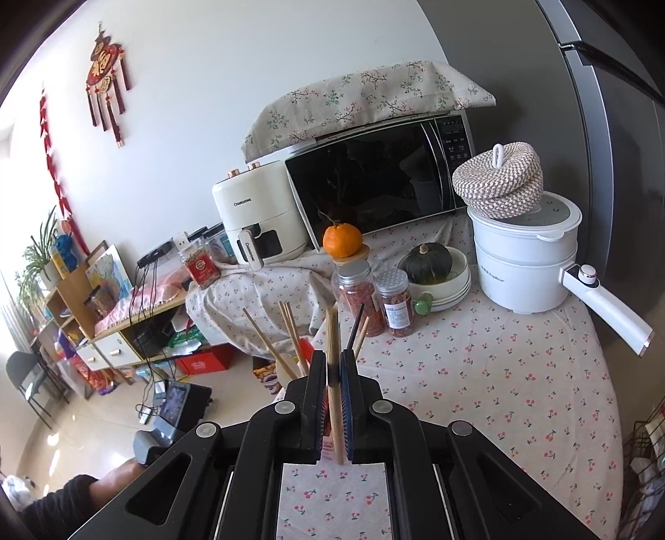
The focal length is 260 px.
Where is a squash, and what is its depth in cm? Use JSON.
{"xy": [343, 239], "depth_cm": 50.5}
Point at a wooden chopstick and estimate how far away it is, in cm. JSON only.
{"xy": [278, 357], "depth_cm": 30.8}
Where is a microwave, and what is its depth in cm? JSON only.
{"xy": [375, 177], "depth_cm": 54.8}
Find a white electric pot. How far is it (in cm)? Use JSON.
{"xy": [527, 268], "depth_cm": 32.8}
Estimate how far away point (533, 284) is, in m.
0.337
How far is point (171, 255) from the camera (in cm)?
98.9
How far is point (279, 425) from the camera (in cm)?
7.2
